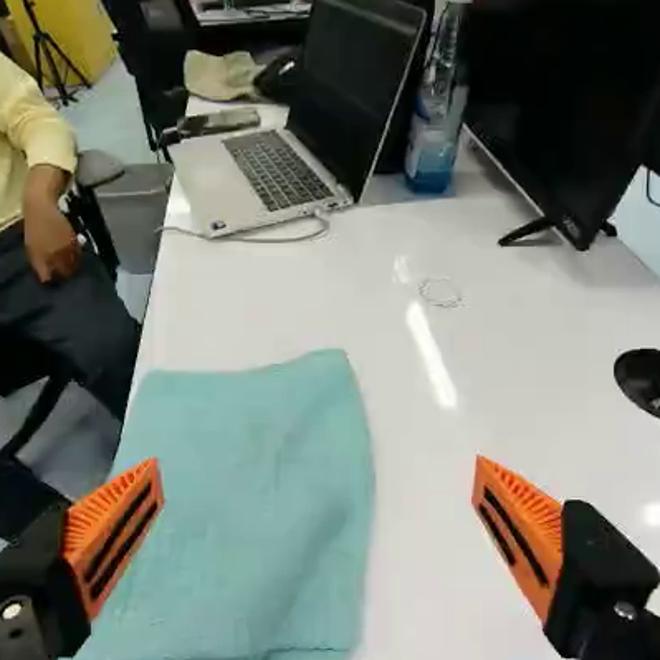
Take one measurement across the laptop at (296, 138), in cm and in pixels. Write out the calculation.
True span ≈ 36.4 cm
Opposite edges: (209, 236), (416, 6)
Span in pixels = √((416 - 209)² + (236 - 6)²) = 309 px
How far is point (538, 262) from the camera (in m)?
0.488
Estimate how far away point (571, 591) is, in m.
0.111
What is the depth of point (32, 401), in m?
1.337
